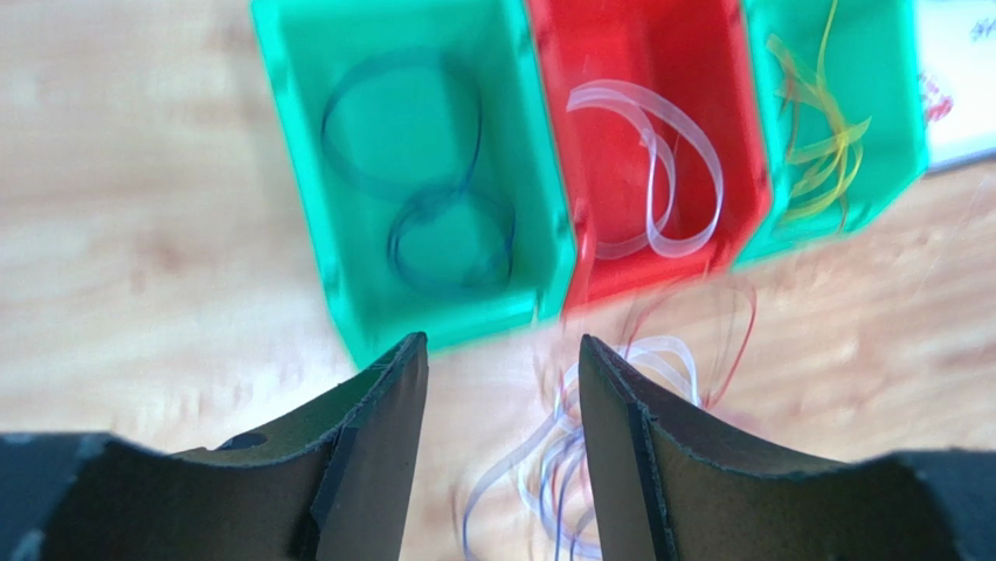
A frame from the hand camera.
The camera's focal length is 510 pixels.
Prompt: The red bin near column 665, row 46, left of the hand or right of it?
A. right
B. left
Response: A

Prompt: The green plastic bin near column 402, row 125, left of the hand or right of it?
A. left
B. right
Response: A

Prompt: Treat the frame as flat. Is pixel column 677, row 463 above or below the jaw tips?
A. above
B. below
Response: B

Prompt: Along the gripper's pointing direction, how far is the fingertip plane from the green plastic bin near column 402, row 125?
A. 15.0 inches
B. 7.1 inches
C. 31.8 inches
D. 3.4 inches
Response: B

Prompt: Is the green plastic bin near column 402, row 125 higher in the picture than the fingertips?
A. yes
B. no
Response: A

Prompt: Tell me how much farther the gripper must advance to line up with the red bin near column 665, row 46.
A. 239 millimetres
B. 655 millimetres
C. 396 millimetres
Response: A

